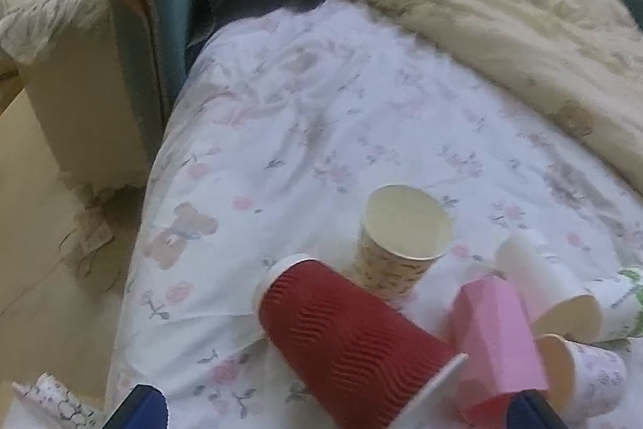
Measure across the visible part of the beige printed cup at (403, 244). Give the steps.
True size ≈ 5.9 cm
Opposite edges: (359, 233), (442, 254)
Apparent size = √((442 − 359)² + (254 − 233)²) = 86 px
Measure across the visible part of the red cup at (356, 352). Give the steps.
True size ≈ 14.6 cm
Opposite edges: (270, 271), (424, 415)
Apparent size = √((424 − 270)² + (415 − 271)²) = 211 px
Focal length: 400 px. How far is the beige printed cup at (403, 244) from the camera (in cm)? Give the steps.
Distance from the camera = focal length × true size ÷ apparent size = 400 × 5.9 ÷ 86 = 27.4 cm
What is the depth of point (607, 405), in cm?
24.0
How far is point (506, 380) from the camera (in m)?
0.231
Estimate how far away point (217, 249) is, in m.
0.305
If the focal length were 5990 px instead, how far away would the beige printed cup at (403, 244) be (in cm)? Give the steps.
Distance from the camera = focal length × true size ÷ apparent size = 5990 × 5.9 ÷ 86 = 410.9 cm
